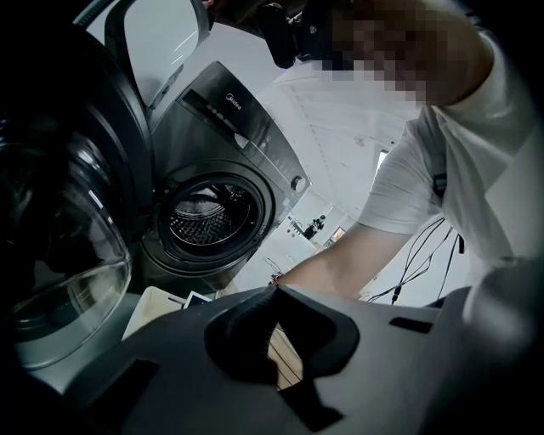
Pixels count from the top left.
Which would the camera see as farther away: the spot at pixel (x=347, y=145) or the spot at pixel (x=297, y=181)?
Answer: the spot at pixel (x=347, y=145)
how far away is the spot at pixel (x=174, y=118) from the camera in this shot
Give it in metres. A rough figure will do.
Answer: 0.2 m
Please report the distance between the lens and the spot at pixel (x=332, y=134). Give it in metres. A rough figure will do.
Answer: 2.3 m
